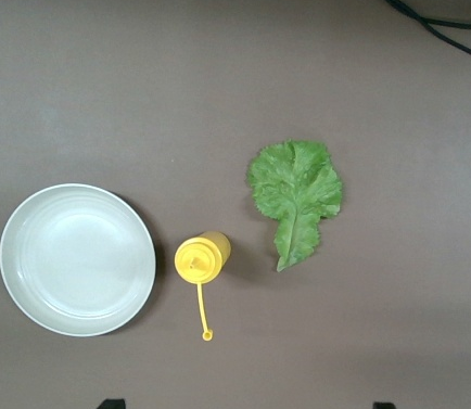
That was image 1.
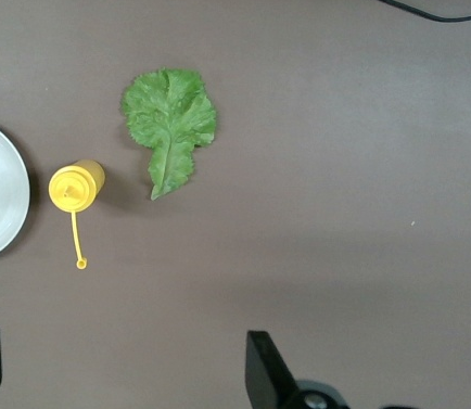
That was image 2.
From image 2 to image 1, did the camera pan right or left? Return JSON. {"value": "left"}
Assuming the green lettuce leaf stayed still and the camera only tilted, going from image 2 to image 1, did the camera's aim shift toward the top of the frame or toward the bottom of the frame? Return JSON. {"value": "toward the top of the frame"}
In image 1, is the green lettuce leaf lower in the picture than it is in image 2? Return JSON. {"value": "yes"}
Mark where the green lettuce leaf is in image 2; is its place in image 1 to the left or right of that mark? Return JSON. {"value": "right"}
